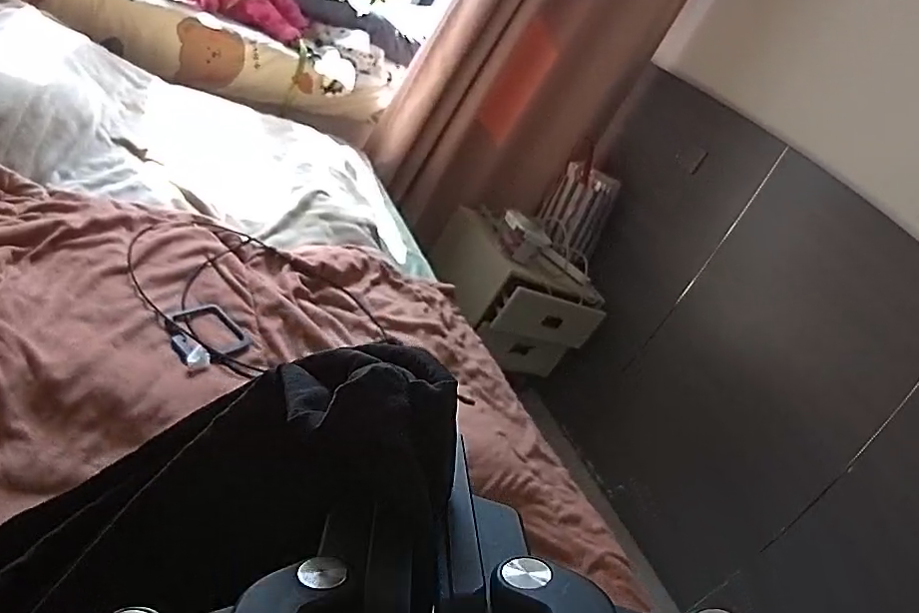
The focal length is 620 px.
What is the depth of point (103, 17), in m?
1.23
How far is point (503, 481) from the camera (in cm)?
76.7
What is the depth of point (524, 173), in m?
1.77
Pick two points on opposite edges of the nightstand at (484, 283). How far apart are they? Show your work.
True span ≈ 51.5 cm
Endpoints: (433, 248), (575, 346)
Apparent span = √((575 − 433)² + (346 − 248)²) = 173 px
